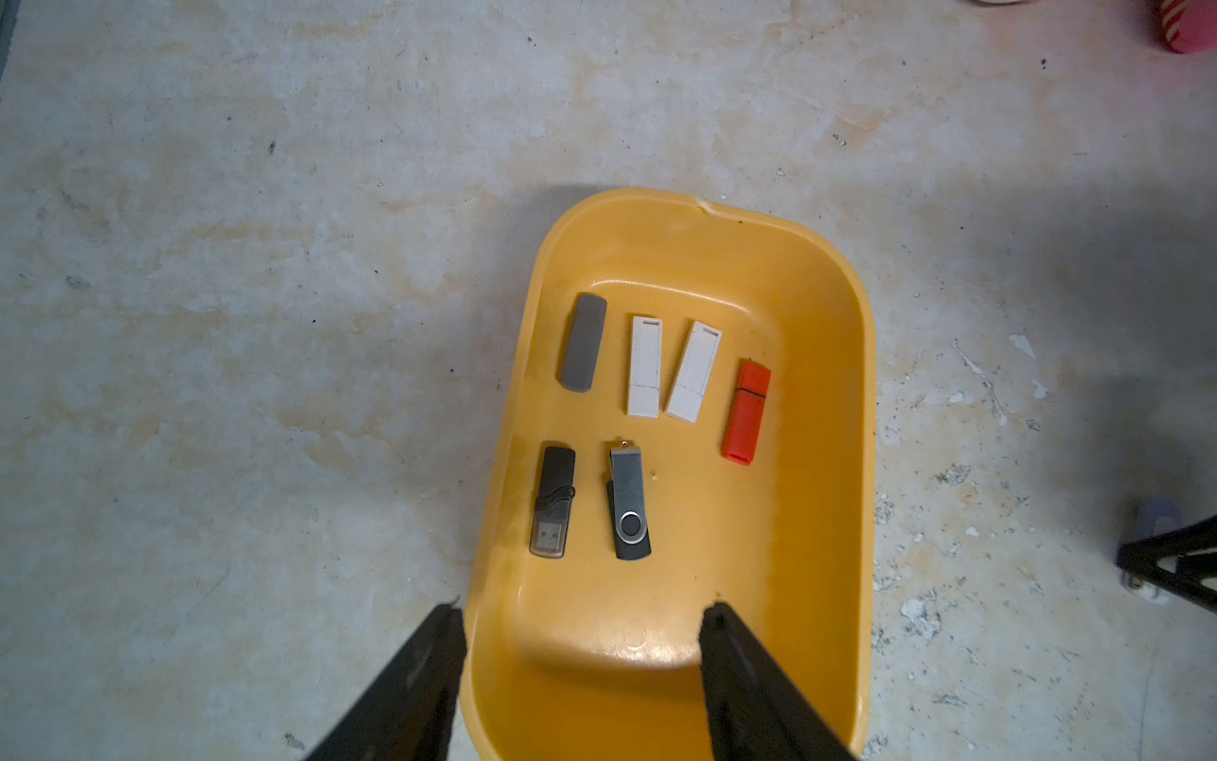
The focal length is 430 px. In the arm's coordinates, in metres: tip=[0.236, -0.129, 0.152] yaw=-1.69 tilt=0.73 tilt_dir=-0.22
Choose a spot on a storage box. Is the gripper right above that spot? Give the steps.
Storage box: at (863, 395)
Spot straight below the gripper: (568, 552)
Gap right in the picture ≈ 0.133 m
Gap up in the picture ≈ 0.068 m
Picture right, in the arm's axes = (cos(yaw), sin(yaw)) = (cos(-1.69), sin(-1.69)) = (-0.119, -0.993)
Picture up, in the arm's axes = (-sin(yaw), cos(yaw)) = (0.993, -0.119)
Move = gap right × picture right + gap up × picture up = 0.133 × (-0.119, -0.993) + 0.068 × (0.993, -0.119) = (0.052, -0.140) m
Goal = tip + move = (0.236, -0.129) + (0.052, -0.140) = (0.288, -0.269) m
Distance to move = √(0.052² + (-0.140)²) = 0.149 m
Lined up (within 0.02 m)? 0.149 ≥ 0.02, so no
